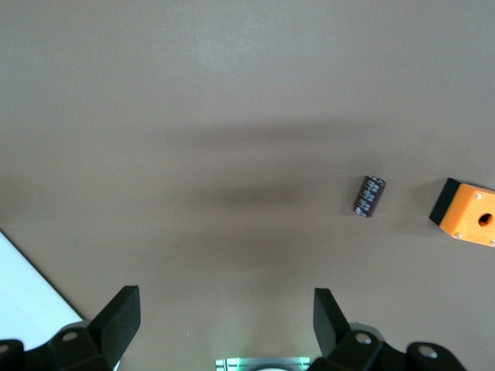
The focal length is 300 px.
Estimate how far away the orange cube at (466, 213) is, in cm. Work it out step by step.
Actual size ≈ 8.4 cm
Edge pixels: (459, 239), (474, 184)
Apparent size = √((474 - 459)² + (239 - 184)²) = 57 px
Distance from the camera = focal length · actual size / apparent size = 300 · 8.4 / 57 = 44.2 cm
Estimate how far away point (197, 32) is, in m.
0.407
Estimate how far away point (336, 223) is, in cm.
50.5
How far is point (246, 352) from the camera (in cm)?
61.1
